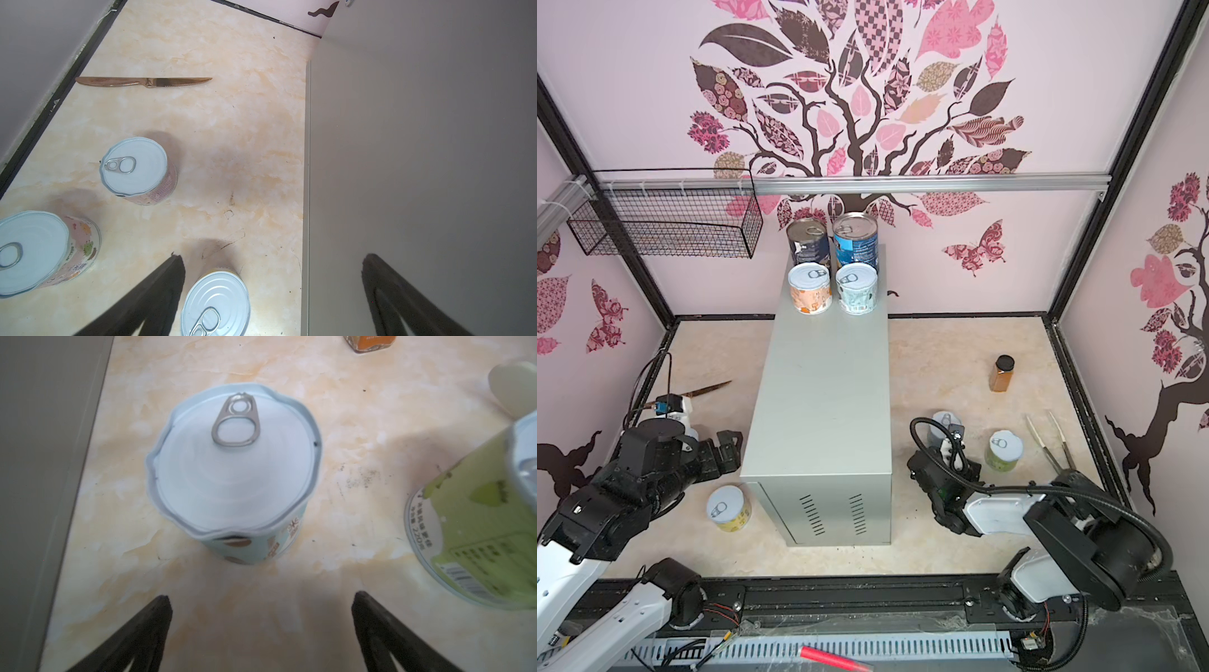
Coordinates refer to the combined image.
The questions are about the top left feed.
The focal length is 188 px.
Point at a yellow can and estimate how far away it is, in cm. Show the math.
Location: (216, 302)
Opposite edges: (185, 301), (249, 301)
Span in the image = 249 - 185 = 64 px
Real span ≈ 7.0 cm
Distance = focal length * real span / span in the image = 188 * 7.0 / 64 = 20.6 cm
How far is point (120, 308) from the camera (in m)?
0.062
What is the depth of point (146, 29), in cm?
38.7
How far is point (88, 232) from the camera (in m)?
0.233
